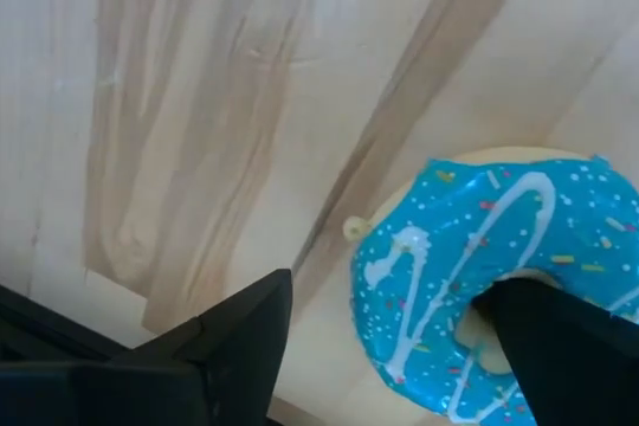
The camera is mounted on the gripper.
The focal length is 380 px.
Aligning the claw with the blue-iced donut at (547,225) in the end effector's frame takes 2.9 cm right and 2.7 cm up.
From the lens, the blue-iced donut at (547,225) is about 7.9 cm away.
